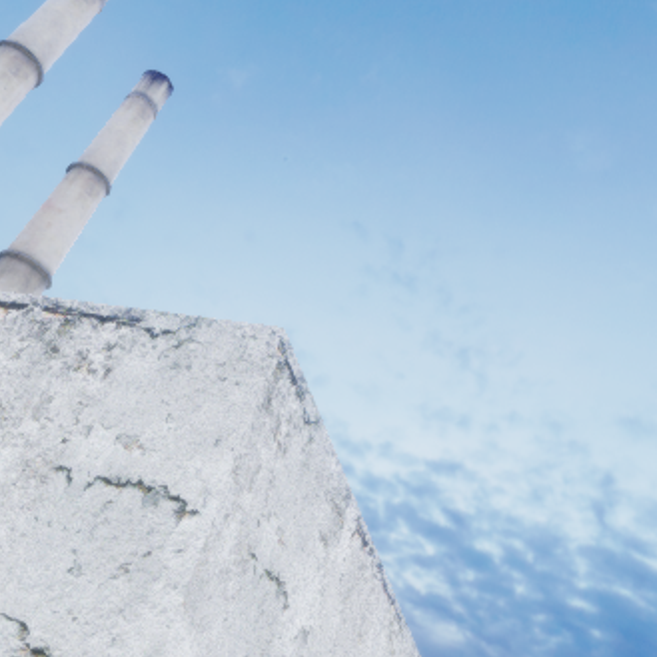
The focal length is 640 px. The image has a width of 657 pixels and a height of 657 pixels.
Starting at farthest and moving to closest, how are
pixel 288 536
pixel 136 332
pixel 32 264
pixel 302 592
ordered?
1. pixel 32 264
2. pixel 302 592
3. pixel 288 536
4. pixel 136 332

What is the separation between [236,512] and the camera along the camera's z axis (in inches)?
200

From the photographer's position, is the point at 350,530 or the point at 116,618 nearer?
the point at 116,618

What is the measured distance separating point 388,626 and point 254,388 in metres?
7.83

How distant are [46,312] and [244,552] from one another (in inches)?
119

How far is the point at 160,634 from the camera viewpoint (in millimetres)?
4324

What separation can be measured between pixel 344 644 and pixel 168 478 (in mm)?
4951

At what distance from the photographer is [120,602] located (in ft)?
14.7

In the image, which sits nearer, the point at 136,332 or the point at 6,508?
the point at 6,508

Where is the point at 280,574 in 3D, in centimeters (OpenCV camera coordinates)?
(-48, 220, 619)

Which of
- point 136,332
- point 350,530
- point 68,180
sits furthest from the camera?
point 68,180

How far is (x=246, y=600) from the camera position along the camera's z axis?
5.48m

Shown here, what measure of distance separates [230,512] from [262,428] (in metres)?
0.71

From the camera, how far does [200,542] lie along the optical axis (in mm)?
4618

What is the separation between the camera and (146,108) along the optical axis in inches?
1333

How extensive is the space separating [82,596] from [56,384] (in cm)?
189

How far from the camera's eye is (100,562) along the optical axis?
4.66 metres

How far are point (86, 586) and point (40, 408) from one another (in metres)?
1.67

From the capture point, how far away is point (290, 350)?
19.0 feet

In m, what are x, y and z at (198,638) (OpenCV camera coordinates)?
(-0.94, 2.12, 4.72)

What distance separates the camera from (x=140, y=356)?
5669mm

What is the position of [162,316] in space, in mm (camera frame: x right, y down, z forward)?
(-1578, -127, 5897)

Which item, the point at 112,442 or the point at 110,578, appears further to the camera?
the point at 112,442
